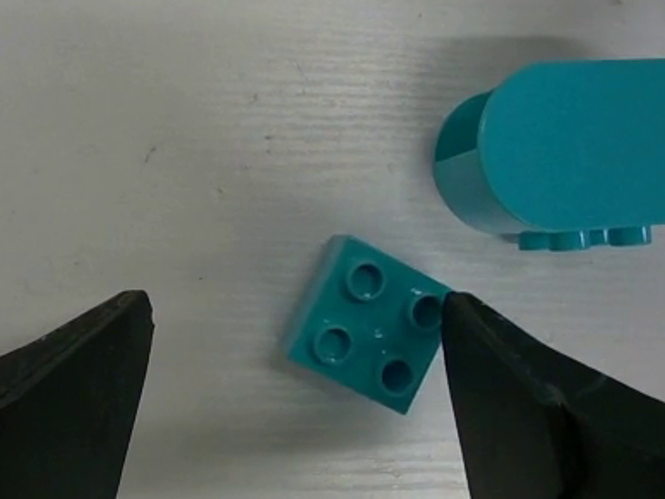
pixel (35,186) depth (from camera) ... 15.9 centimetres.
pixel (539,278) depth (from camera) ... 17.9 centimetres.
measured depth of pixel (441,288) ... 16.0 centimetres.
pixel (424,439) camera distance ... 17.4 centimetres.
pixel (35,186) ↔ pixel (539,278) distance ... 13.0 centimetres.
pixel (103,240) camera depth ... 16.1 centimetres.
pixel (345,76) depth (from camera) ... 17.1 centimetres.
